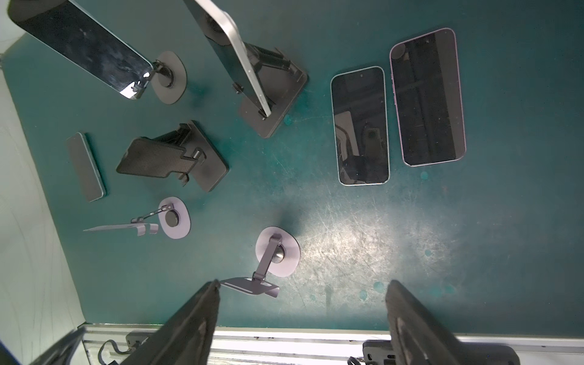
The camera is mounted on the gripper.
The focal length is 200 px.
the grey round-base stand at [167, 79] vertical displacement from end effector boresight, wrist camera: Up by 67mm.
the grey round-base stand at [167, 79] L/R of the fingertips: Left.
forward gap from the fingertips along the gripper's axis to the grey round-base stand at [167, 79]: 352mm.
